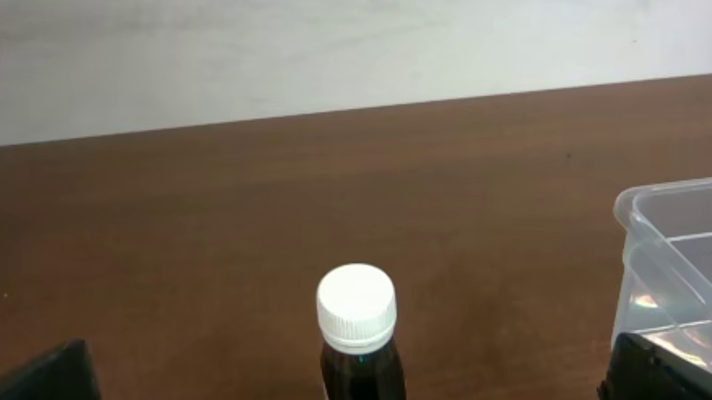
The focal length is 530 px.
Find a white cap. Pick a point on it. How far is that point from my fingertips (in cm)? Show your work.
Where the fingertips would meet: at (350, 365), depth ~ 9.5 cm
White cap: at (356, 288), depth ~ 20.0 cm
Ahead = object depth - fingertip depth = 20.0 - 9.5 = 10.5 cm
Right of the fingertips ~ 0.1 cm
Down from the fingertips ~ 0.8 cm
Total distance = sqrt(ahead**2 + right**2 + down**2) = sqrt(10.5**2 + 0.1**2 + 0.8**2) = 10.5 cm
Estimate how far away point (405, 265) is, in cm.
38.0
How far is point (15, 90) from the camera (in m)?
0.579
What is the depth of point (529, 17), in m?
0.601
